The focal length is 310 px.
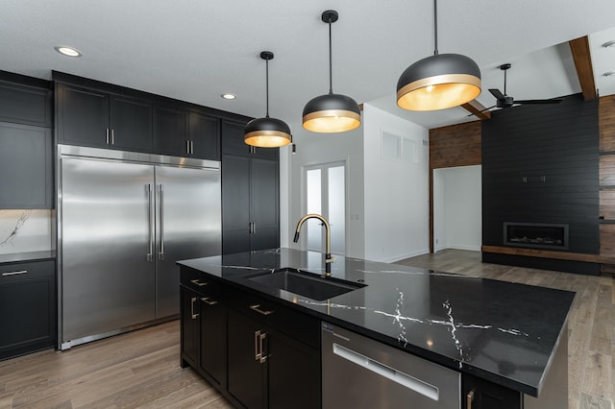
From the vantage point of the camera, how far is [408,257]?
6918 millimetres

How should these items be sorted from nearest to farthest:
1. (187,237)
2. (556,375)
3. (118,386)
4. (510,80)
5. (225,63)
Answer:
(556,375) < (118,386) < (225,63) < (187,237) < (510,80)

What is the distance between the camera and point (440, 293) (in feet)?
5.13

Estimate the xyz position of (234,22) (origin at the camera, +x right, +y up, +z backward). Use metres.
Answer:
(-0.54, 1.36, -2.29)

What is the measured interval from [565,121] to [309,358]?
22.1ft

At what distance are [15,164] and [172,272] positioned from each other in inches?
73.1

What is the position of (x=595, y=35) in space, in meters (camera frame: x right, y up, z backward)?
(3.17, 1.87, -3.38)

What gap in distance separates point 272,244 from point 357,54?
3119 mm

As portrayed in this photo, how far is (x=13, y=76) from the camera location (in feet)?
9.84

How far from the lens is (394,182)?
6.40 m

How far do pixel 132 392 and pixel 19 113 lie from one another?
2808 mm

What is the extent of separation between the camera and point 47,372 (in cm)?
256

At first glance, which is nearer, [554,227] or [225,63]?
[225,63]

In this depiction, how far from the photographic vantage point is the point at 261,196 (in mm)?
4781

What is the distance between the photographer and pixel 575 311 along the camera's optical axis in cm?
372

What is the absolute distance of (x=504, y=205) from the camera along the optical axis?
641cm

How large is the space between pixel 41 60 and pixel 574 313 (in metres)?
6.23

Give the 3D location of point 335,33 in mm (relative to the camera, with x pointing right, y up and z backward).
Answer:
(225, 1359, -2430)

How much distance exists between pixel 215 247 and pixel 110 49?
249cm

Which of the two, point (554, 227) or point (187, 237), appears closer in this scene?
point (187, 237)

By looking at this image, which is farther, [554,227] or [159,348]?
[554,227]

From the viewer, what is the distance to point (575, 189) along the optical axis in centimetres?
557

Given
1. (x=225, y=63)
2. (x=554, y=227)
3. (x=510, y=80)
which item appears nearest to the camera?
(x=225, y=63)
